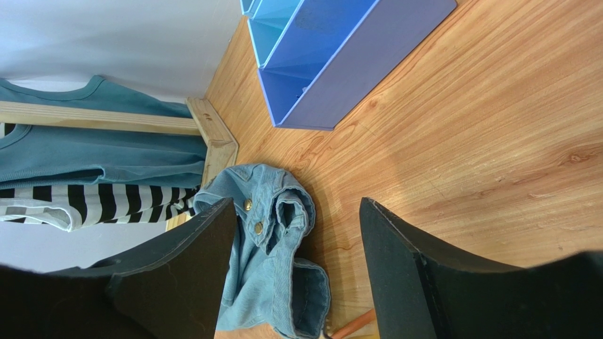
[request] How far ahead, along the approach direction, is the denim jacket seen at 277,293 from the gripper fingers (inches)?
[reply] 0.9
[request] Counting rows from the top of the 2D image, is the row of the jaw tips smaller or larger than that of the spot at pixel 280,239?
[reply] smaller
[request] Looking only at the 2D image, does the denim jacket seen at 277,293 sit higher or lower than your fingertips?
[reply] lower
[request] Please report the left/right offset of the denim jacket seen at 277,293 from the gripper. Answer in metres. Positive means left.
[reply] 0.022
